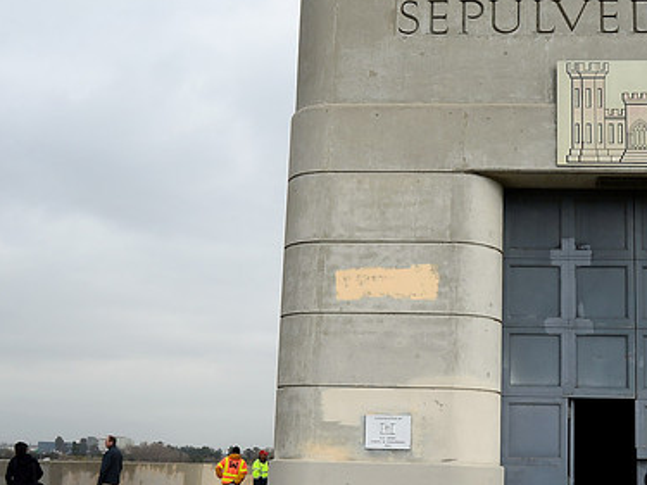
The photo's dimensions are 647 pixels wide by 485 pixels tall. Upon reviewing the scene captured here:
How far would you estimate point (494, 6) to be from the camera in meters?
12.2

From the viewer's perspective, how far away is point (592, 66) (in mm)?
11800

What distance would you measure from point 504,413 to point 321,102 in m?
4.38

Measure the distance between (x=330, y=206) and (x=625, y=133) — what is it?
141 inches

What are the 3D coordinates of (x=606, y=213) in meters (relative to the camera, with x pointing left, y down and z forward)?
(-3.53, -0.37, 12.30)

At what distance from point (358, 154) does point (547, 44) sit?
264 centimetres

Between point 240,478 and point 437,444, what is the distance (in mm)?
12774

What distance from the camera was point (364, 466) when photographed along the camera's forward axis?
11.2 m

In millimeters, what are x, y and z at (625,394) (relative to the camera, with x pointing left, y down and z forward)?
(-3641, 1829, 11779)

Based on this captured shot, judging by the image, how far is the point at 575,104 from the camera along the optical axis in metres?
11.7

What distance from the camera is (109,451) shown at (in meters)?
20.4

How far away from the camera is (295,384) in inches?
461

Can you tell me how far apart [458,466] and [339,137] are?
414 cm

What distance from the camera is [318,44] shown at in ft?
41.1

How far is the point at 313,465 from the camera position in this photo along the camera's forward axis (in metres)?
11.3

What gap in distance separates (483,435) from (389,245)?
247 cm

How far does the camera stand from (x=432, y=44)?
1224 cm

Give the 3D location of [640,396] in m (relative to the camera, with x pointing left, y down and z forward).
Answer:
(-3.82, 1.84, 11.72)
